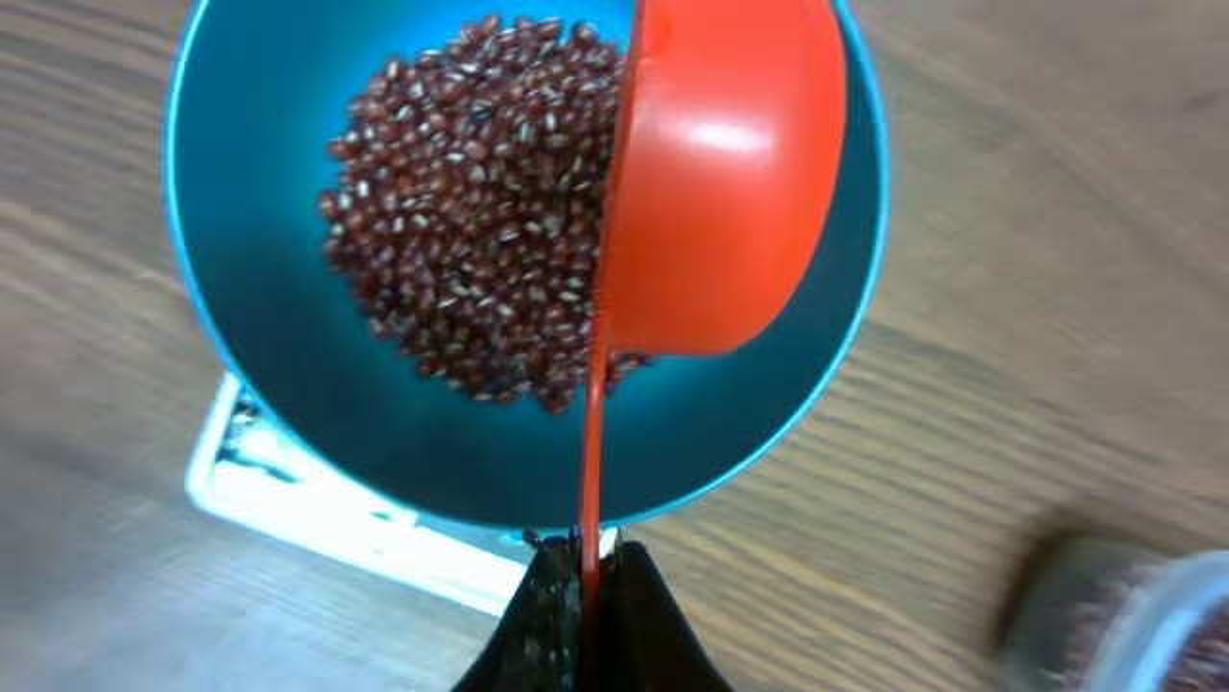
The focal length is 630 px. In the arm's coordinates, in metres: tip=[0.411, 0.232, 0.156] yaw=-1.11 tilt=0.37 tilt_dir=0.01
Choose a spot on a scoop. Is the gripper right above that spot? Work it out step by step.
Scoop: pixel (732, 116)
Going straight down, the gripper lands at: (554, 422)
Gap right in the image ≈ 0.017 m
Gap up in the image ≈ 0.068 m
Image right, in the arm's axes = (cos(yaw), sin(yaw)) = (cos(-1.11), sin(-1.11)) = (0.445, -0.896)
Image up, in the arm's axes = (-sin(yaw), cos(yaw)) = (0.896, 0.445)
Move = gap right · image right + gap up · image up = 0.017 · (0.445, -0.896) + 0.068 · (0.896, 0.445) = (0.068, 0.015) m
New position = tip + move = (0.411, 0.232) + (0.068, 0.015) = (0.479, 0.247) m
Distance to move = √(0.068² + 0.015²) = 0.070 m
Lined up (within 0.02 m)? 0.070 ≥ 0.02, so no
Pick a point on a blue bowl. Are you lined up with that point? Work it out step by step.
Blue bowl: pixel (471, 460)
Going straight down, the gripper lands at: (554, 422)
Gap right in the image ≈ -0.025 m
Gap up in the image ≈ -0.005 m
Image right, in the arm's axes = (cos(yaw), sin(yaw)) = (cos(-1.11), sin(-1.11)) = (0.445, -0.896)
Image up, in the arm's axes = (-sin(yaw), cos(yaw)) = (0.896, 0.445)
Move = gap right · image right + gap up · image up = -0.025 · (0.445, -0.896) + (-0.005) · (0.896, 0.445) = (-0.016, 0.020) m
New position = tip + move = (0.411, 0.232) + (-0.016, 0.020) = (0.395, 0.252) m
Distance to move = √((-0.016)² + 0.020²) = 0.026 m
Lined up (within 0.02 m)? 0.026 ≥ 0.02, so no
